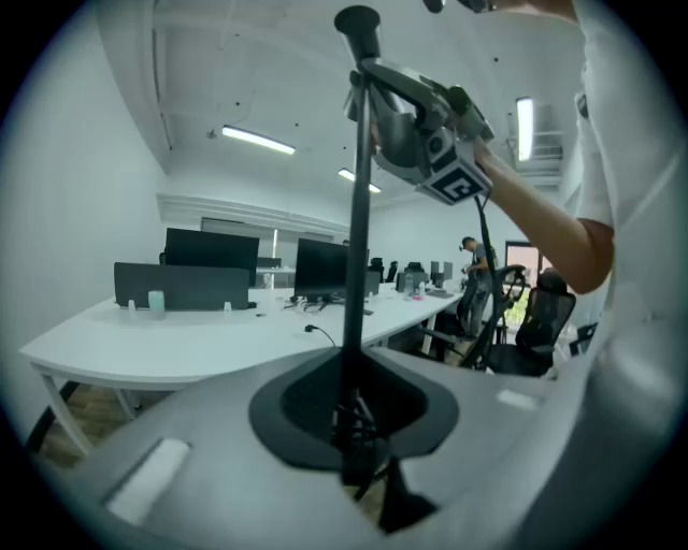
How far away from the viewer does the spot at <425, 297> sit? (Unit: feet) No need to be exact.
=> 6 ft
Determine whether the spot at <442, 207> is located at a distance greater than 20 ft from the camera. Yes or no?
=> no
I'd like the distance from the camera to the spot at <403, 249>. (Unit: feet) No need to be exact.
=> 13 ft
Is it the spot at <386, 196> or the spot at <240, 351> that's closer to the camera?
=> the spot at <240, 351>
what depth is the spot at <318, 171> at
(Unit: feet) No need to be exact.
=> 12 ft
i need the depth for the spot at <304, 246>
(Unit: feet) No need to be exact.
=> 3 ft
